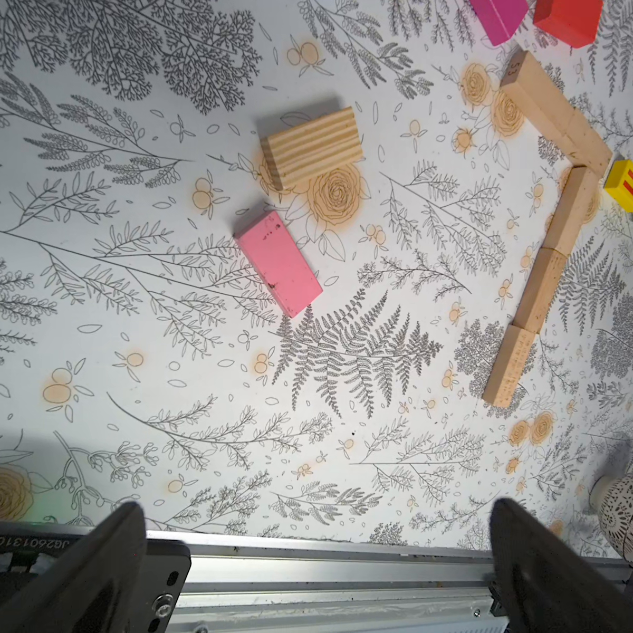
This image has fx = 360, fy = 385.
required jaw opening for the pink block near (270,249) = 2.8 centimetres
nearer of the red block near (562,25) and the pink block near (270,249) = The pink block
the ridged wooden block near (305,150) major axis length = 6.2 centimetres
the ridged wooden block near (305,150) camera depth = 21.3 centimetres
